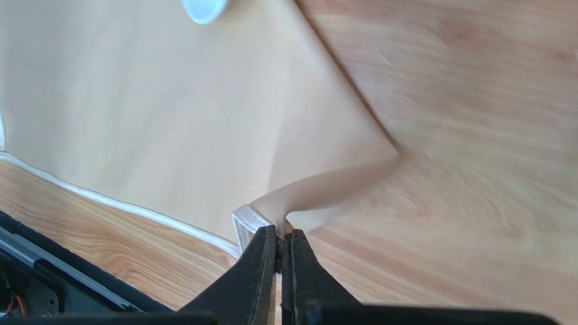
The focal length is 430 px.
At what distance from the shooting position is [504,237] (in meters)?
0.23

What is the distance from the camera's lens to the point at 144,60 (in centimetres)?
31.4

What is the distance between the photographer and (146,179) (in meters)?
0.34

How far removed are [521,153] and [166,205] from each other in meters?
0.25

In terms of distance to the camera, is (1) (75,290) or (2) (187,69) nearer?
(2) (187,69)

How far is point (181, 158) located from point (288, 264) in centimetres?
22.9

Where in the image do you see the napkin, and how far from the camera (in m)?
[109,101], 0.340 m

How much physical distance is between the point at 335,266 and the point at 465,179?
0.327 ft

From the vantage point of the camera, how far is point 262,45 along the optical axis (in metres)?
0.27

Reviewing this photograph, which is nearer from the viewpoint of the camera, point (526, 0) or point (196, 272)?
point (526, 0)

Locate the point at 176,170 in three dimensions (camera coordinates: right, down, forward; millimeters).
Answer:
(-86, 7, 323)

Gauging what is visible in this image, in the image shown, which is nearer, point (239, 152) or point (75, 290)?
point (239, 152)

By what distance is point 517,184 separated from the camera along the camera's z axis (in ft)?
0.72

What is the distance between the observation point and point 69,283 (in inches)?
16.60

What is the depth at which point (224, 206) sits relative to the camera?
309mm

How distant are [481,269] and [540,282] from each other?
0.096 ft

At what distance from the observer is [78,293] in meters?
0.42

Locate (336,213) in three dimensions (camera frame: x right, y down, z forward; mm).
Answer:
(30, 33, 270)
